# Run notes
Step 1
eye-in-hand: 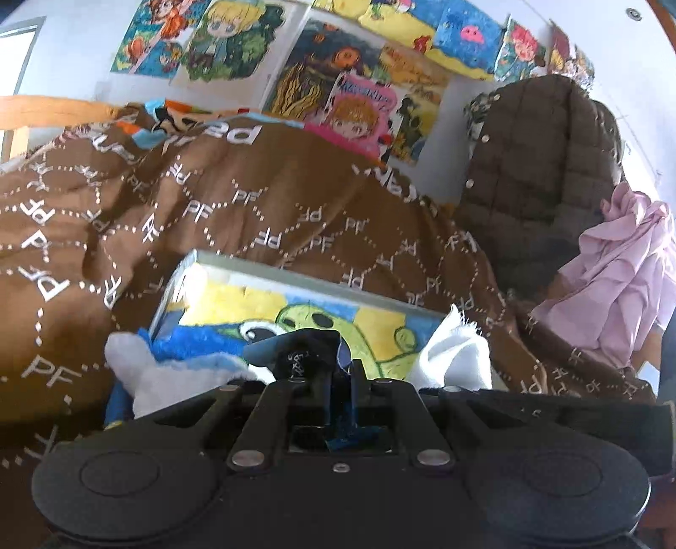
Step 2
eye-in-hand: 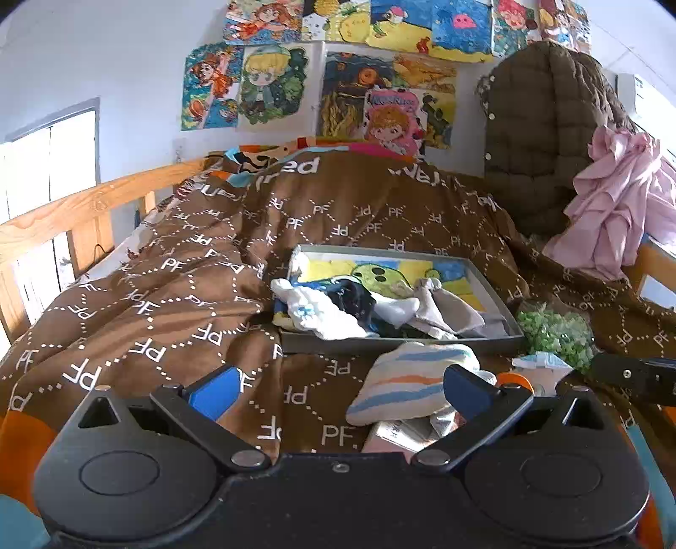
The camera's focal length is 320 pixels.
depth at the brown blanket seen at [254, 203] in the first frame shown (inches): 16
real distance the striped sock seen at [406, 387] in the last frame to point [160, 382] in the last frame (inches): 9
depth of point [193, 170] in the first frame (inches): 15
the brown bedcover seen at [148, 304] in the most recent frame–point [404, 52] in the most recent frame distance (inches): 49
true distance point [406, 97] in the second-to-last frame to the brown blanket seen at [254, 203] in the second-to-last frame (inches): 31
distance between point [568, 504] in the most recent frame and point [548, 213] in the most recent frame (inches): 37
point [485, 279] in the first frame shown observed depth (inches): 18
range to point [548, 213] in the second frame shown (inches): 29
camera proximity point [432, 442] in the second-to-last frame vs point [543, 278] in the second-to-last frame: point [432, 442] in the second-to-last frame
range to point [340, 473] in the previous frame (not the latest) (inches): 2
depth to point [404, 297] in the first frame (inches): 18
